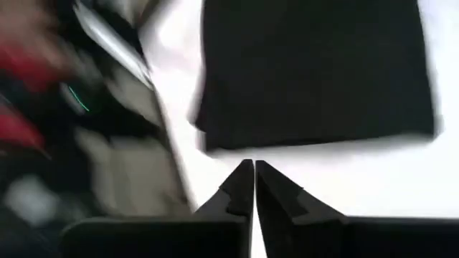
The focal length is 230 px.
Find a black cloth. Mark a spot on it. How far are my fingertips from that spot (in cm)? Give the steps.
Where the fingertips would meet: pixel (253, 169), depth ≈ 10.9 cm
Black cloth: pixel (318, 79), depth ≈ 22.2 cm
Ahead = object depth − fingertip depth = 22.2 − 10.9 = 11.3 cm
Right of the fingertips ≈ 7.3 cm
Down from the fingertips ≈ -6.7 cm
Distance = √(ahead² + right² + down²) = √(11.3² + 7.3² + (-6.7)²) = 15.0 cm
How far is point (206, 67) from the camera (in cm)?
33.1
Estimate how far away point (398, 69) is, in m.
0.181
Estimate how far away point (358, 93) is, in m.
0.195
